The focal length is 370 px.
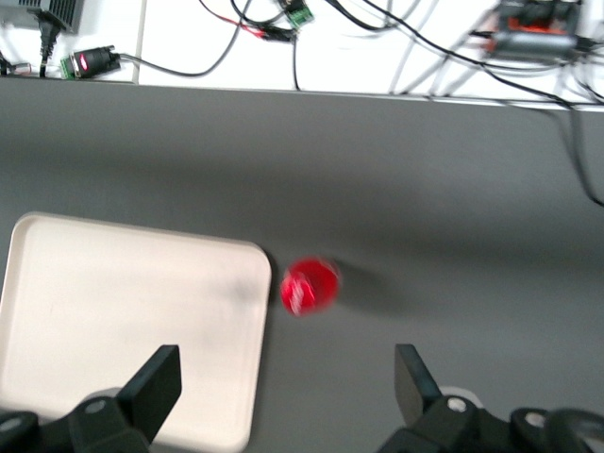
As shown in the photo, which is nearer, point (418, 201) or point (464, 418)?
point (464, 418)

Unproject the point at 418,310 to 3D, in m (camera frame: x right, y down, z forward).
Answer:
(0.138, 0.102, 0.447)

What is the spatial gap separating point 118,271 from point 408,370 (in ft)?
1.55

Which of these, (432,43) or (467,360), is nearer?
(467,360)

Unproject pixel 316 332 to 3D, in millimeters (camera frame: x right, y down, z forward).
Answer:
(13, 133, 459)

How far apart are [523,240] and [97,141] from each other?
22.69 inches

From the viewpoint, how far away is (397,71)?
18.48 inches

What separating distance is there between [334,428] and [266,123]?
400 mm

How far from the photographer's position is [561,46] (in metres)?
0.43

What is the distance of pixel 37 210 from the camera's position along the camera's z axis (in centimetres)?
51.0

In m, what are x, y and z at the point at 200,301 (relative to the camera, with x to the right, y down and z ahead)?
(-0.139, 0.098, 0.476)

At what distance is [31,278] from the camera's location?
1.662 ft

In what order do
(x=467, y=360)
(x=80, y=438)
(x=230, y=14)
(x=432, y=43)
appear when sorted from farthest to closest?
(x=230, y=14)
(x=432, y=43)
(x=467, y=360)
(x=80, y=438)

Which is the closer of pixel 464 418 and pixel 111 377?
pixel 464 418

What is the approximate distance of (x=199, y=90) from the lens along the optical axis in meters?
0.49

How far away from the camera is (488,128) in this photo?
1.475ft

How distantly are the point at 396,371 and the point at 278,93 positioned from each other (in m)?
0.42

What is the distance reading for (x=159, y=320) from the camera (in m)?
0.48

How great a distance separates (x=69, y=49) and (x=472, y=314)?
2.189 feet

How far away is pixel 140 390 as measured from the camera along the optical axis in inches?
4.24

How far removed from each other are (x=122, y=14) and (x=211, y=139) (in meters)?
0.24

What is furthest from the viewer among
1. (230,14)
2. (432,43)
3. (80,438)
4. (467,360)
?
(230,14)

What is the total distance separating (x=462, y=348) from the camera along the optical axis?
1.440ft
